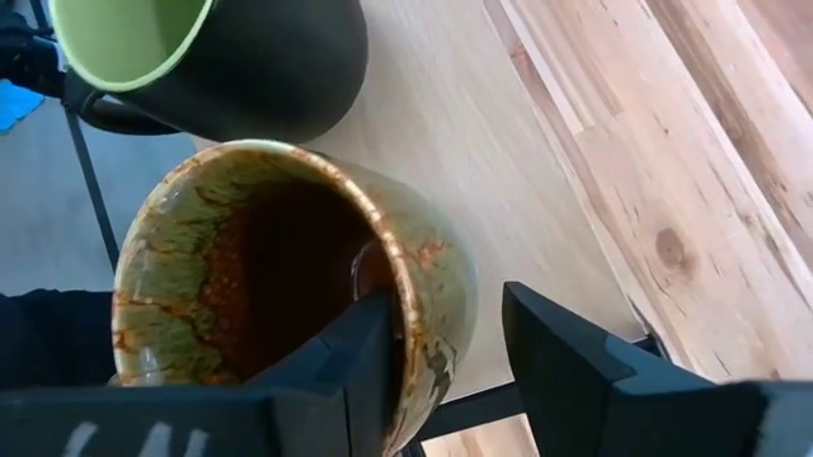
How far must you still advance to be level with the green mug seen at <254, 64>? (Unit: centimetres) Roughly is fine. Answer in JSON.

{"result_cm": 6}

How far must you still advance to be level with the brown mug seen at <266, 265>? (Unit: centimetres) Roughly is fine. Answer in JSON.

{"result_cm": 4}

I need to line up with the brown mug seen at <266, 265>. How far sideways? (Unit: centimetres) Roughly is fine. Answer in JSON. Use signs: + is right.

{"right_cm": -6}

